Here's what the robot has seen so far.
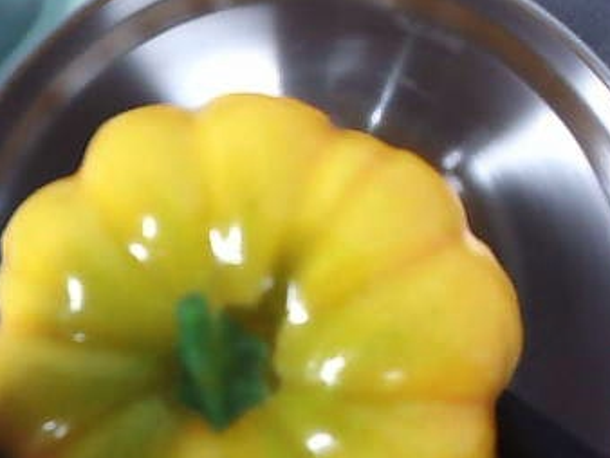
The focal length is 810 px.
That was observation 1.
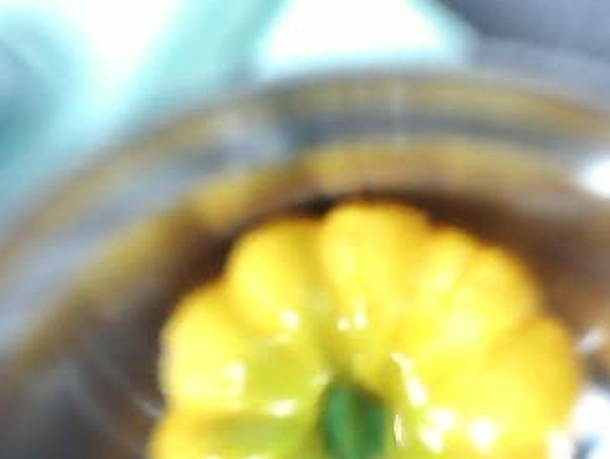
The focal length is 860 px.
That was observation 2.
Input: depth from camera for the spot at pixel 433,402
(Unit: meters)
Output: 0.138 m
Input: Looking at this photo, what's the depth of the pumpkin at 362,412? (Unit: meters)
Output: 0.138 m
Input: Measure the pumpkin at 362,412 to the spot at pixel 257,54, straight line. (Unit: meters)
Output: 0.077 m
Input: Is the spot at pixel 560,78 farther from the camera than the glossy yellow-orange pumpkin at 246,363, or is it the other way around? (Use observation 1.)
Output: The spot at pixel 560,78
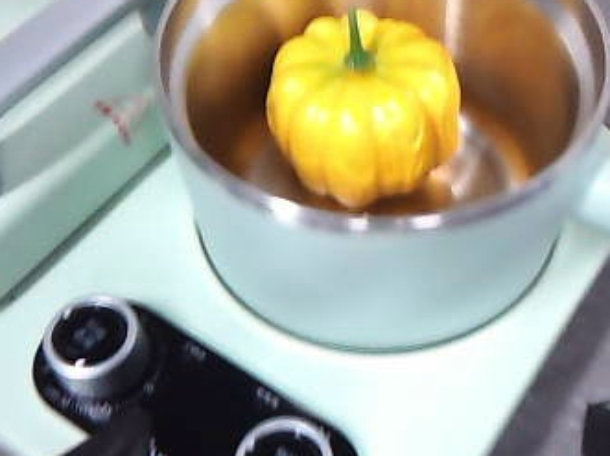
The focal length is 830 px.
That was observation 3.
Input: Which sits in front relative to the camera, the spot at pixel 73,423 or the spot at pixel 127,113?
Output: The spot at pixel 73,423
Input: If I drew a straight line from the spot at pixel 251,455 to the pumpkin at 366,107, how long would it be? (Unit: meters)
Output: 0.134 m
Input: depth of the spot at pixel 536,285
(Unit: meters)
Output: 0.324 m
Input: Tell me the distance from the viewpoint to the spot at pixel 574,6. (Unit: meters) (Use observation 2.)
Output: 0.246 m
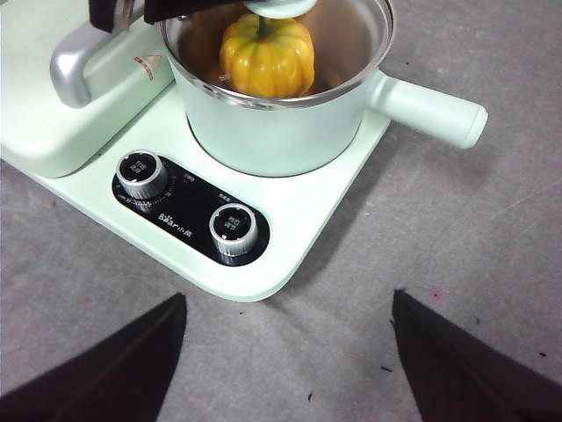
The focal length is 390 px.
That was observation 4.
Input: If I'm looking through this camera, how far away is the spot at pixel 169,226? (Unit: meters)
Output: 0.295 m
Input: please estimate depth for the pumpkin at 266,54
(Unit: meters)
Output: 0.313 m
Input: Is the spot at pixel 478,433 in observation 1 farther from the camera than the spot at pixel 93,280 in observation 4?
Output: No
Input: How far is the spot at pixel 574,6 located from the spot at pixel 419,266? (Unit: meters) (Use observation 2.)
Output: 0.137 m
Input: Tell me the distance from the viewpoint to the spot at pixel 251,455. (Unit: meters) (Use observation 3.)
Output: 0.271 m
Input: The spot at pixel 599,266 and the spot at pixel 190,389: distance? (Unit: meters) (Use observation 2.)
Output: 0.084 m
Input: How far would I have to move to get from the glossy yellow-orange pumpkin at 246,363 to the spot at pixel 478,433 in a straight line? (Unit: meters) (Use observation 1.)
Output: 0.030 m
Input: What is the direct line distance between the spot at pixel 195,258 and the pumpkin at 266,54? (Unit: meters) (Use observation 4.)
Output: 0.168 m
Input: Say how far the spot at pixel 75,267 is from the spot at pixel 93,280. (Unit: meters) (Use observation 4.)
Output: 0.021 m
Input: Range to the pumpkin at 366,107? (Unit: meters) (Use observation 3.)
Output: 0.316 m
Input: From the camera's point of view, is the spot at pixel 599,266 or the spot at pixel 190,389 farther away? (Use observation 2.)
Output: The spot at pixel 599,266
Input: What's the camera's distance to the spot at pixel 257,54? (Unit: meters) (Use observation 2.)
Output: 0.176 m
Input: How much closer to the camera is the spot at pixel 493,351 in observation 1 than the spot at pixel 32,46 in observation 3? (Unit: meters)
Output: 0.208 m
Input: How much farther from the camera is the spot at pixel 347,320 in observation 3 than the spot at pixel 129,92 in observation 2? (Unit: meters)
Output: 0.130 m
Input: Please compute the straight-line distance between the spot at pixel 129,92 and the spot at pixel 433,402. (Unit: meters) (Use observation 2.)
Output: 0.079 m
